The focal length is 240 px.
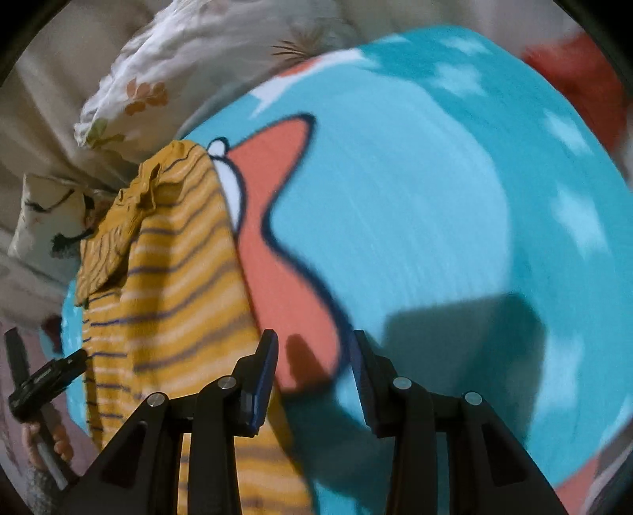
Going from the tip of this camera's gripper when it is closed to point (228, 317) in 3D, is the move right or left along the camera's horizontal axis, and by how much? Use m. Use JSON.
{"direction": "left", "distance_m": 0.060}

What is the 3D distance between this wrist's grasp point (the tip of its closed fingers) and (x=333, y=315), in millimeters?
16

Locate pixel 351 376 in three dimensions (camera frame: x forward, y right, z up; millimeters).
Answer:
(115, 19, -53)

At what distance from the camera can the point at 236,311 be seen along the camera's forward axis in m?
0.16

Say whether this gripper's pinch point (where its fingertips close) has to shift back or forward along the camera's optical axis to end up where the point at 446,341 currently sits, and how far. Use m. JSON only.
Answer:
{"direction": "back", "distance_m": 0.029}

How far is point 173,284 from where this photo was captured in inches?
7.78

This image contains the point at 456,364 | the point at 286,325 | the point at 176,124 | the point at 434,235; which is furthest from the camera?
the point at 176,124

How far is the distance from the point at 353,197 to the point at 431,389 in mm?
119

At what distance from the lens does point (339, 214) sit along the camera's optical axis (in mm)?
149

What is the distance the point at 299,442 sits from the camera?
11.3 cm

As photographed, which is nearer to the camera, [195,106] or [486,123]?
[486,123]

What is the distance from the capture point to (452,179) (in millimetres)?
122

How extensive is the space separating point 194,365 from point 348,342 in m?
0.12

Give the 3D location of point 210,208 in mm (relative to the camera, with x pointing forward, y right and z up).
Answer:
(206, -95, 57)

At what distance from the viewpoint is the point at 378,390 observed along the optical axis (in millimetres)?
73

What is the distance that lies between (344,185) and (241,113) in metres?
0.22

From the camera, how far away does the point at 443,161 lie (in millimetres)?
128

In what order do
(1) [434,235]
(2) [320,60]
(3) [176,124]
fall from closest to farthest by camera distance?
1. (1) [434,235]
2. (2) [320,60]
3. (3) [176,124]

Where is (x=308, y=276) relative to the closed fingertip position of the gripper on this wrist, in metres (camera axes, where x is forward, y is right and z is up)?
(0.016, -0.004, 0.033)

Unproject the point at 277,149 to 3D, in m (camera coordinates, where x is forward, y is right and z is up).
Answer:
(0.201, -0.033, 0.110)

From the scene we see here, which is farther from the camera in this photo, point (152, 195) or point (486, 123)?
point (152, 195)

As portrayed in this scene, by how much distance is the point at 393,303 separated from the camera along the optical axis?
0.387ft

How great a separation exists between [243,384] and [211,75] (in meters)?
0.37

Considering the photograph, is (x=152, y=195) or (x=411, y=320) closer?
(x=411, y=320)

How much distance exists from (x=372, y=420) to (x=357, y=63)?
1.047 ft

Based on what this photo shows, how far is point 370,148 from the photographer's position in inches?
6.09

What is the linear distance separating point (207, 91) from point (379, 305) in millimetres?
364
